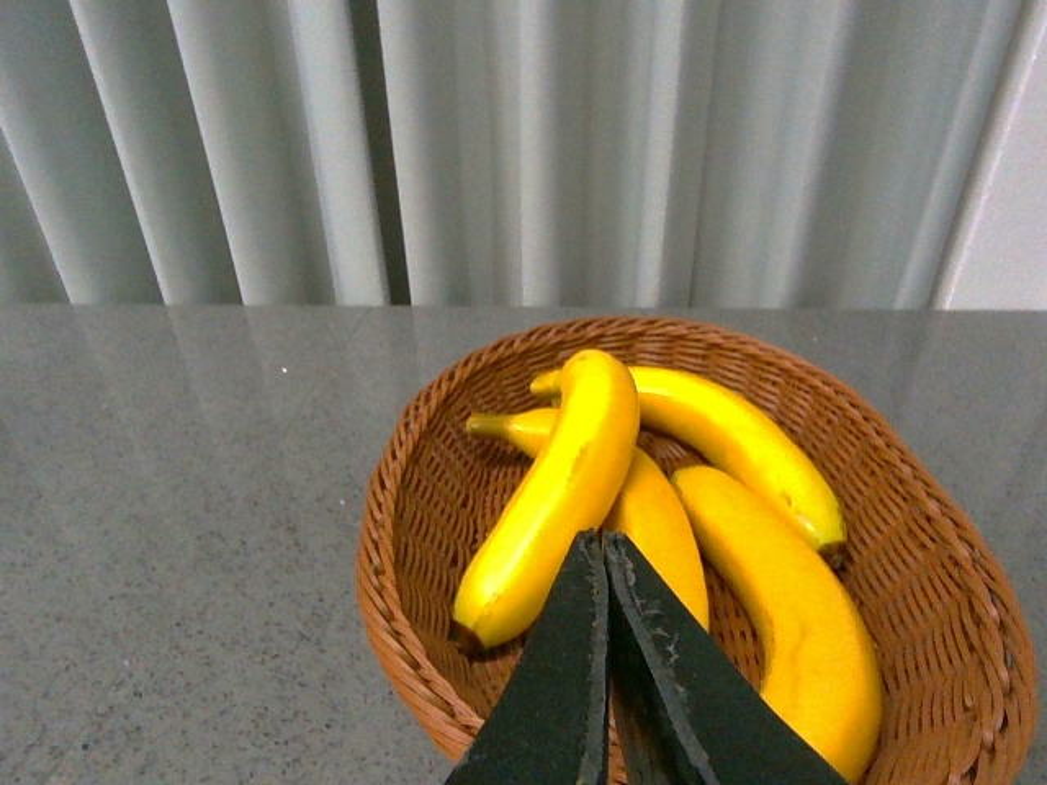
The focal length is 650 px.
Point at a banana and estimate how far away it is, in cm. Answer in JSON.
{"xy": [820, 686], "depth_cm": 22.2}
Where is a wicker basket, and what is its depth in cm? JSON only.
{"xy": [928, 587], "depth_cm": 26.6}
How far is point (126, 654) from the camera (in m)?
0.301
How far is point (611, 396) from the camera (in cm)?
32.6
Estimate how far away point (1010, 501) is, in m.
0.383
